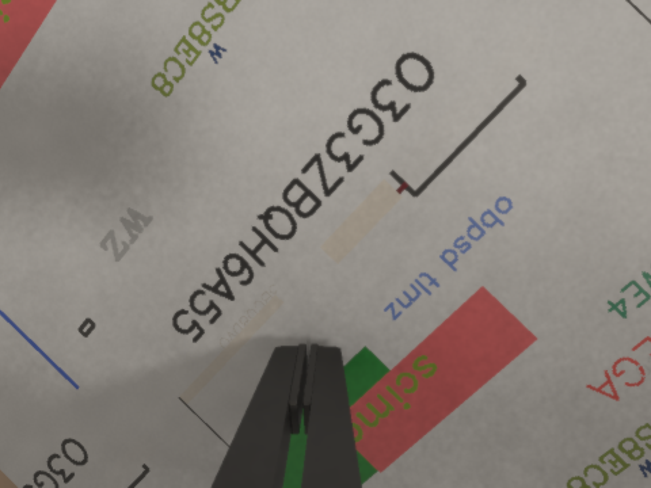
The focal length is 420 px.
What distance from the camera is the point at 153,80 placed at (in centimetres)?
9.9

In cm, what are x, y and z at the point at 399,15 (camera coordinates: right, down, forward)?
(1.6, -4.7, 8.5)

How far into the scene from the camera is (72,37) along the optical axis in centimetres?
10.2

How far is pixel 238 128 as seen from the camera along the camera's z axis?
0.096 meters

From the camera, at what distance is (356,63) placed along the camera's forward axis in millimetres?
89

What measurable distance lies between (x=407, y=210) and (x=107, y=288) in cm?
7.8

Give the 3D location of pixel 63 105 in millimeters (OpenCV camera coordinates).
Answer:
(-63, -34, 105)

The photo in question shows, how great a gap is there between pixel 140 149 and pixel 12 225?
0.042 m

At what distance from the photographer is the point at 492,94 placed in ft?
0.273

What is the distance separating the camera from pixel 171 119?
100mm

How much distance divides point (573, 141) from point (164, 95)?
90 mm

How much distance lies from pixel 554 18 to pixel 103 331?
0.126 meters

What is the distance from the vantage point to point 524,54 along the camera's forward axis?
8.1 centimetres

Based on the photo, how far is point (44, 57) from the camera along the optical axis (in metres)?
0.104

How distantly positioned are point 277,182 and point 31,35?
6.9 cm

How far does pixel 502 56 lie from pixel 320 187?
46 millimetres

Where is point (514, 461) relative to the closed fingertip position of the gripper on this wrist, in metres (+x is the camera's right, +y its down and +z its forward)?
(0.047, 0.023, -0.005)

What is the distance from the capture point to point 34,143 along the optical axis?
0.356 feet

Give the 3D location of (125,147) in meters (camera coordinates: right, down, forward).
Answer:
(-0.047, -0.023, 0.103)
